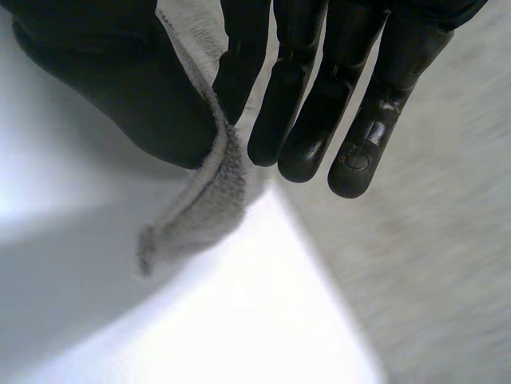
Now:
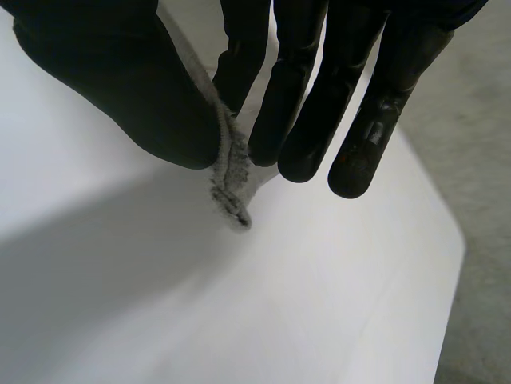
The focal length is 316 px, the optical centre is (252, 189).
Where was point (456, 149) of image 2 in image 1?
[363, 281]
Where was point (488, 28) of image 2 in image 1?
[385, 169]
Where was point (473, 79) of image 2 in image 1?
[376, 214]
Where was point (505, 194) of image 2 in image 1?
[411, 333]
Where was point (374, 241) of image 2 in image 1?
out of view
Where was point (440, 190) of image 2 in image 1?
[349, 323]
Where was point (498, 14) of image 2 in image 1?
[392, 159]
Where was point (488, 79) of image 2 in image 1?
[388, 216]
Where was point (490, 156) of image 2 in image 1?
[395, 292]
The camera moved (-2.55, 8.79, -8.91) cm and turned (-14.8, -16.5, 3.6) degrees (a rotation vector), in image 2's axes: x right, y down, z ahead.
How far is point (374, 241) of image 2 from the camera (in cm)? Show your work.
Match in image 1: out of view, so can't triangulate
Depth by eye ~ 41.7 cm
